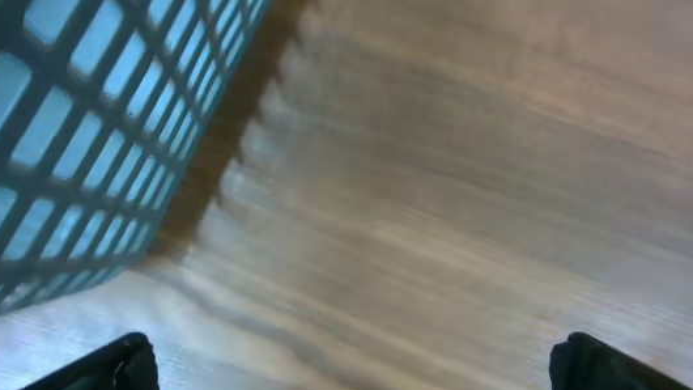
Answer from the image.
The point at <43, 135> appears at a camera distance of 150 mm.
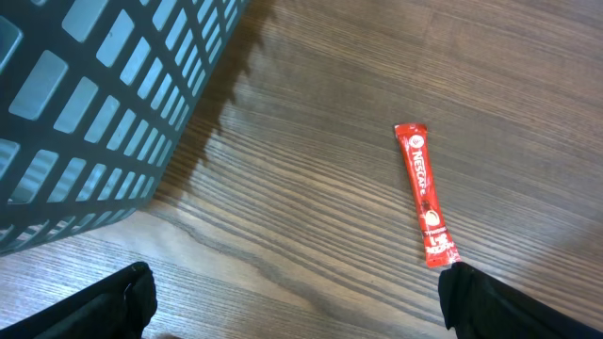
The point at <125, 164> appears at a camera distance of 218 mm.
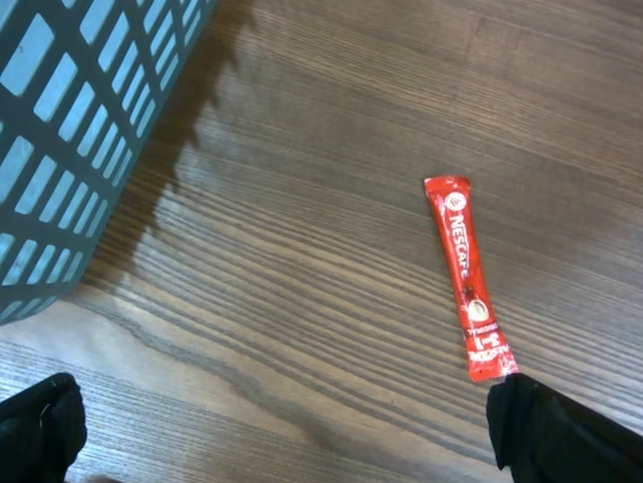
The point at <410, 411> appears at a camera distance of 320 mm.
